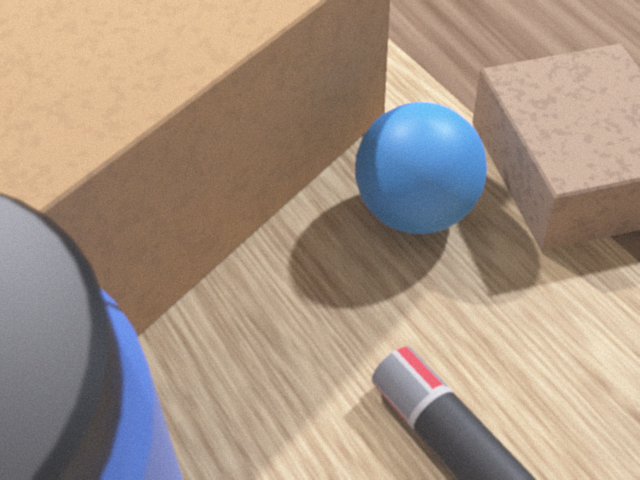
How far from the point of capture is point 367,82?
0.974 feet

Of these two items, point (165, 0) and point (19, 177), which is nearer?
point (19, 177)

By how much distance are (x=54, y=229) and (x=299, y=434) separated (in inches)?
4.98

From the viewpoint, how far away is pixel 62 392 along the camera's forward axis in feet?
0.366

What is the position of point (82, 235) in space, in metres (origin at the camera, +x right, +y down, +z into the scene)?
(-0.057, -0.001, 0.219)

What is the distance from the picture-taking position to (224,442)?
23.9cm

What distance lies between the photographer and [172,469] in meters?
0.148

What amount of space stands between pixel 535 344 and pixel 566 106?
0.078 meters

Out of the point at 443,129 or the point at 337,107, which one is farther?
the point at 337,107

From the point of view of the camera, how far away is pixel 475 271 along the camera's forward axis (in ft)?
0.899

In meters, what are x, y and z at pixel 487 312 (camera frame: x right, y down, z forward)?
(0.049, 0.021, 0.264)

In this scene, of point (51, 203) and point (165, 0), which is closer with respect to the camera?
point (51, 203)

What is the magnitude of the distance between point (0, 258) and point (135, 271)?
0.118 m

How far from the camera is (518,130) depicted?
0.277 meters

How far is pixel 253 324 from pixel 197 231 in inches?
1.24

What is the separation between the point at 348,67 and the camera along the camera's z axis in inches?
11.11

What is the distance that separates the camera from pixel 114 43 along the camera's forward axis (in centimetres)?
24.2
